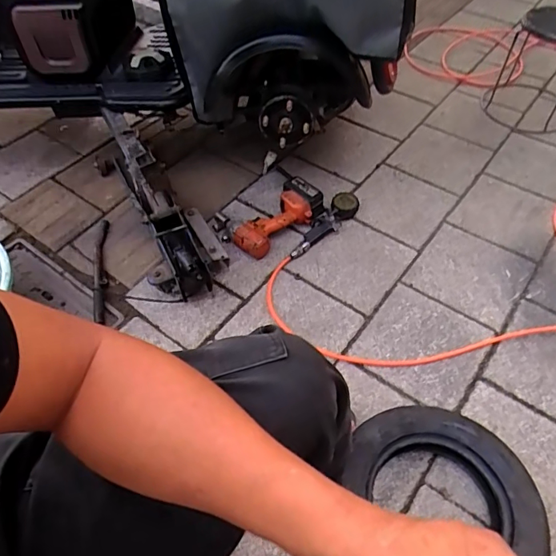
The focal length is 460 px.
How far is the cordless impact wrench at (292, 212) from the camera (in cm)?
115.5
